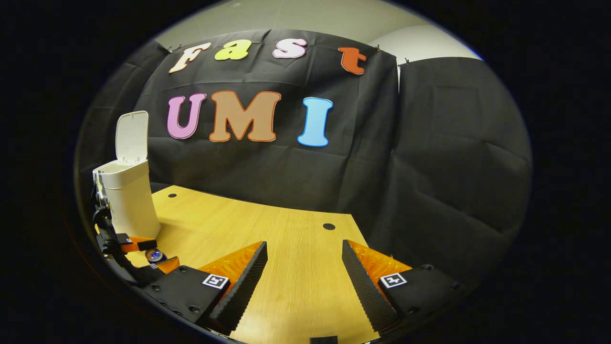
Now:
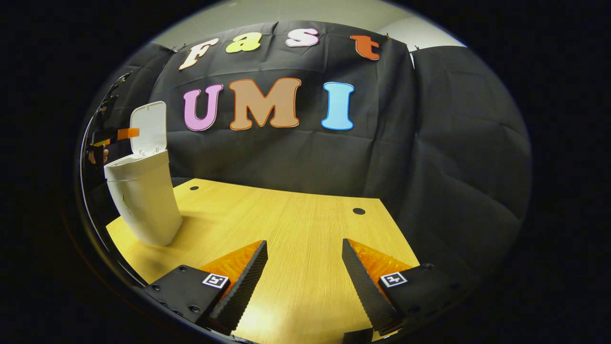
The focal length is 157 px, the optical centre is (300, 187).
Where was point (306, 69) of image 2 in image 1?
[288, 83]
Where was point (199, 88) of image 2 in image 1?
[184, 95]
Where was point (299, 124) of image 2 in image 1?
[275, 139]
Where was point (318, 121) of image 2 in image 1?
[294, 136]
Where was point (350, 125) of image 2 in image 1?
[325, 142]
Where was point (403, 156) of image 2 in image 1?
[377, 173]
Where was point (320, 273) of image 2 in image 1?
[286, 285]
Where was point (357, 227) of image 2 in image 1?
[327, 242]
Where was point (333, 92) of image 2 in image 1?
[311, 108]
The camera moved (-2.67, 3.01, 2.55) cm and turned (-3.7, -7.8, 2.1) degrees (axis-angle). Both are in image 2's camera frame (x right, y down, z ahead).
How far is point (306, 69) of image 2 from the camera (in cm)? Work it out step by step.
In image 1: (288, 83)
Lens distortion: too large to triangulate
Depth ≈ 59.6 cm
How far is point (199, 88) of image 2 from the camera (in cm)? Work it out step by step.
In image 1: (184, 95)
Lens distortion: too large to triangulate
Depth ≈ 60.3 cm
